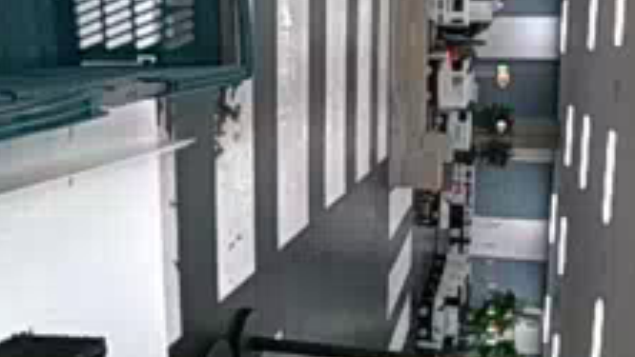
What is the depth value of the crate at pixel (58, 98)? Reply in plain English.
Close to 0.28 m.
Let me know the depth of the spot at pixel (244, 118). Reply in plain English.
It's roughly 2.80 m from the lens.
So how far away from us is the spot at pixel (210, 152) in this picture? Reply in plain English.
2.49 m, roughly.
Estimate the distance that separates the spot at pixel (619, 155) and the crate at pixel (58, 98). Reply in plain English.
Around 8.43 m.
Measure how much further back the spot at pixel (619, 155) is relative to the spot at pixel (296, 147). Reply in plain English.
4.16 m.
